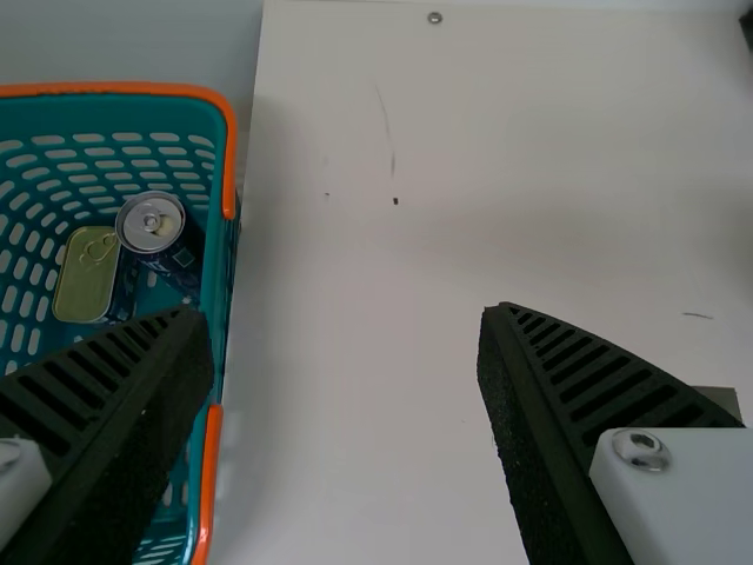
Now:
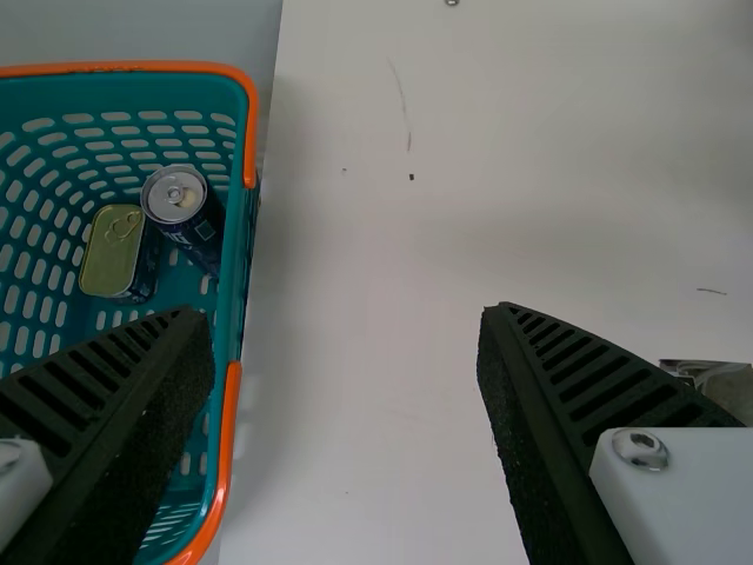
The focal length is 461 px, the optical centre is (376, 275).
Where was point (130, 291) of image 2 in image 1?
[106, 316]
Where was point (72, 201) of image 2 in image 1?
[44, 223]
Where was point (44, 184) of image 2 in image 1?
[13, 207]
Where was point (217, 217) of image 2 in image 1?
[196, 243]
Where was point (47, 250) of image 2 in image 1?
[18, 275]
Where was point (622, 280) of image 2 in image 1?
[608, 305]
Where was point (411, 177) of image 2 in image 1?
[395, 201]
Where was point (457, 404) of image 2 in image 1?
[444, 435]
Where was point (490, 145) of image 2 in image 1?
[474, 167]
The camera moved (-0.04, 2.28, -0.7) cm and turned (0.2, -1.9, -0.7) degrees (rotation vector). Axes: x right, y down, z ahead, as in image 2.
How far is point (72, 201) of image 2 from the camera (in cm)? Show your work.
Match in image 1: (44, 223)
Lens distortion: small
Corrected for the turn = (44, 223) rotated by (-0.2, 1.9, 0.7) degrees = (67, 222)
Shift in y = 222 − 201 = 21 px
Pixels from centre = 222 − 275 = -53 px
Depth = (focal length × move down − pixels from centre × move ahead) ÷ shift = (461 × 2.28 − (-53) × (-0.7)) ÷ 21 = (1051.08 − 37.1) ÷ 21 = 1013.98 ÷ 21 = 48.3 cm
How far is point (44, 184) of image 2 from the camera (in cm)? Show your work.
Match in image 1: (13, 207)
Lens distortion: small
Corrected for the turn = (13, 207) rotated by (-0.2, 1.9, 0.7) degrees = (38, 206)
Shift in y = 206 − 184 = 22 px
Pixels from centre = 206 − 275 = -69 px
Depth = (focal length × move down − pixels from centre × move ahead) ÷ shift = (461 × 2.28 − (-69) × (-0.7)) ÷ 22 = (1051.08 − 48.3) ÷ 22 = 1002.78 ÷ 22 = 45.6 cm
